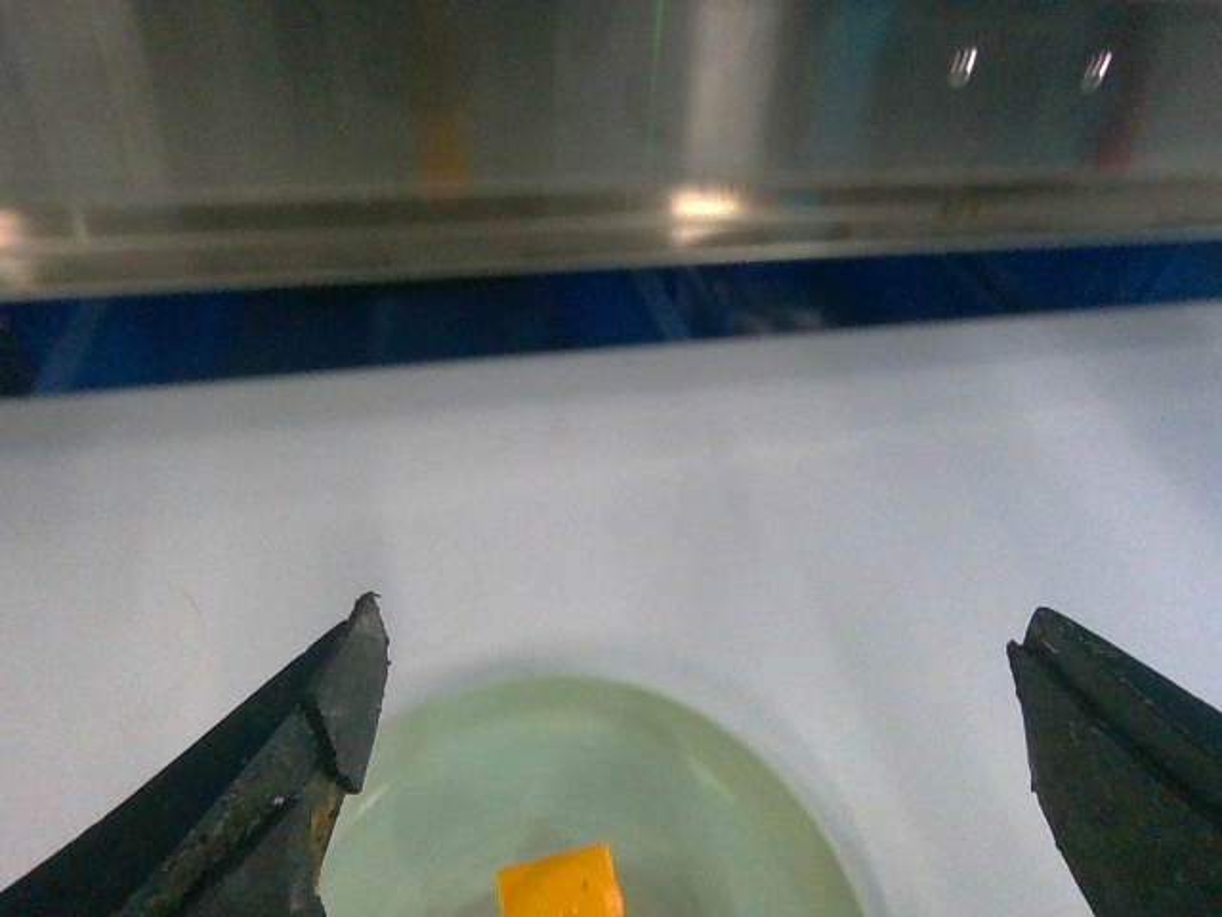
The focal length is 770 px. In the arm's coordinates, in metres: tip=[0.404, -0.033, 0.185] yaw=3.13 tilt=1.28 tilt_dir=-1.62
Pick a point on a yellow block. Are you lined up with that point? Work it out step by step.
Yellow block: pixel (560, 885)
Where the gripper would land if lowered straight down: (617, 894)
Gap right in the picture ≈ -0.014 m
Gap up in the picture ≈ 0.002 m
Picture right, in the arm's axes = (cos(yaw), sin(yaw)) = (cos(3.13), sin(3.13)) = (-1.000, 0.012)
Picture up, in the arm's axes = (-sin(yaw), cos(yaw)) = (-0.012, -1.000)
Move = gap right × picture right + gap up × picture up = -0.014 × (-1.000, 0.012) + 0.002 × (-0.012, -1.000) = (0.014, -0.002) m
Goal = tip + move = (0.404, -0.033) + (0.014, -0.002) = (0.418, -0.035) m
Distance to move = √(0.014² + (-0.002)²) = 0.014 m
Lined up (within 0.02 m)? 0.014 < 0.02, so yes
